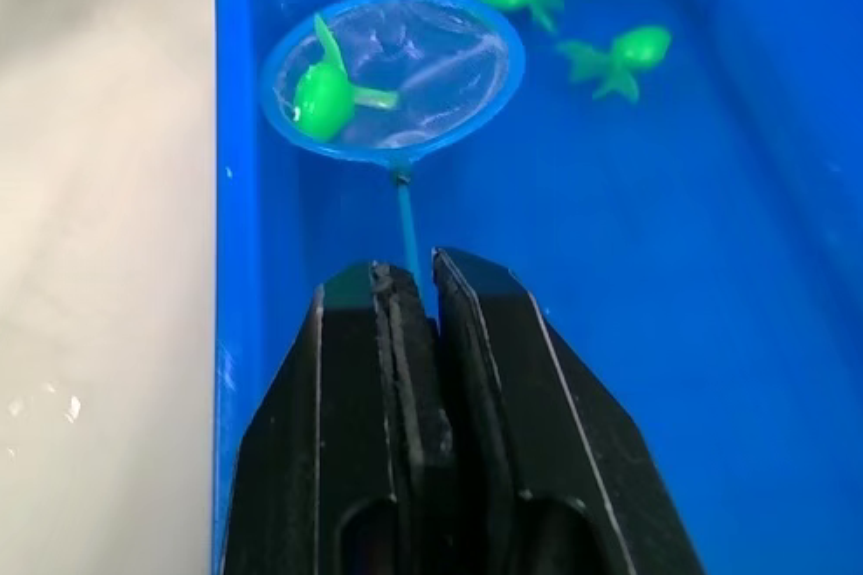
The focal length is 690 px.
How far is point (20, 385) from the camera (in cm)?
22.6
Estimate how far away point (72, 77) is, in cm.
30.2
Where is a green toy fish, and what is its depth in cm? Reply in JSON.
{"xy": [638, 51], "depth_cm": 23.9}
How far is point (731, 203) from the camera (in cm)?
21.5
